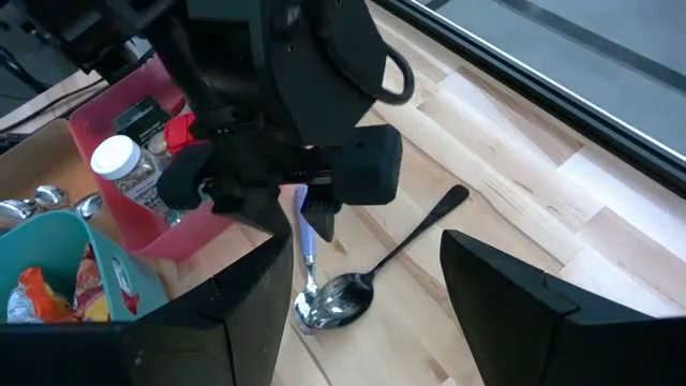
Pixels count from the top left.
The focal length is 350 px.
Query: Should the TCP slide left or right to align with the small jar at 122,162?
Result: left
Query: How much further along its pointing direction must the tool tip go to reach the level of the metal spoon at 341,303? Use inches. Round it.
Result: ~7 inches
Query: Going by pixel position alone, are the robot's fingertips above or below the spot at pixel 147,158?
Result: below
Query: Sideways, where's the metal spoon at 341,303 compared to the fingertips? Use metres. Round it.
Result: left 0.01 metres
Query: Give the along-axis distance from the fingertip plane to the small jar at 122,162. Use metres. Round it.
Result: ~0.23 metres
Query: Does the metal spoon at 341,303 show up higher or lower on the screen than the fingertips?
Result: lower
